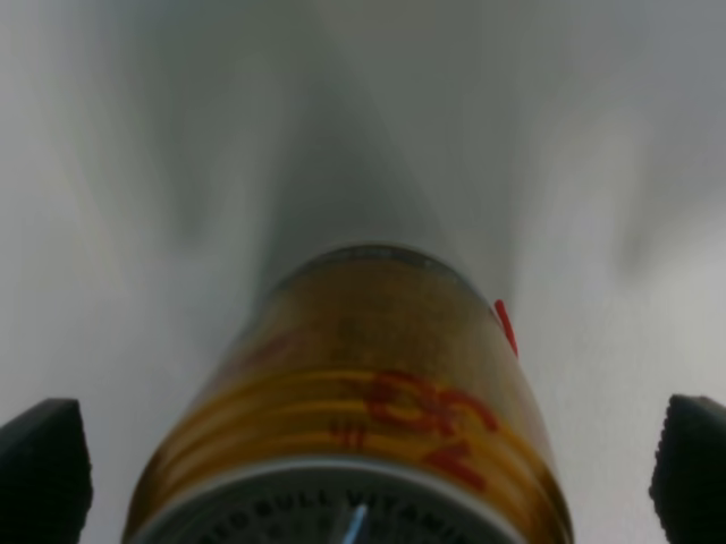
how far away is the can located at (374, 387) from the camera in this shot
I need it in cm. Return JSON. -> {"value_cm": 8.0}
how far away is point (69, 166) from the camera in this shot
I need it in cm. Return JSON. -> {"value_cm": 15.6}
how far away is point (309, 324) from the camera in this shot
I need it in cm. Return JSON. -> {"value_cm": 9.9}
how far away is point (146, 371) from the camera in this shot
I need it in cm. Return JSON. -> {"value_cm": 16.9}
